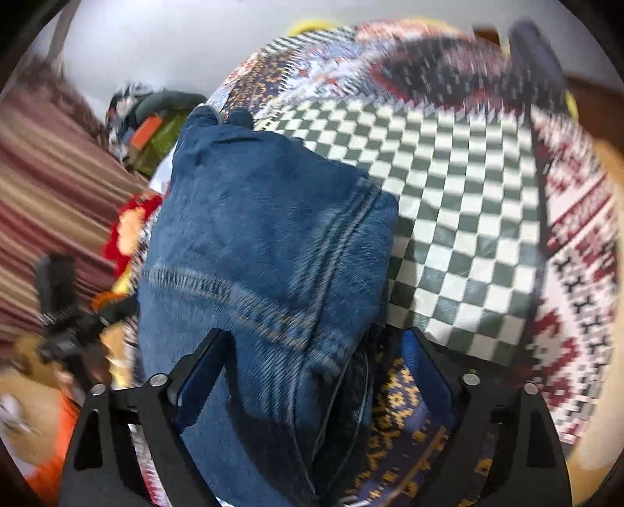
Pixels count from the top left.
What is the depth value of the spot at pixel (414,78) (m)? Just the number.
0.190

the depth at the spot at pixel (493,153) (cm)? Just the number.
13.2

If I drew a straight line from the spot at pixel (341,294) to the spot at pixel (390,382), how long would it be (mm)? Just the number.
77

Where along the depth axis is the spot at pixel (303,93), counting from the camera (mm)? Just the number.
242

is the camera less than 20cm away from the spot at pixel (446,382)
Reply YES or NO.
YES.

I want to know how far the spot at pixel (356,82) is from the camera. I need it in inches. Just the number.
8.4

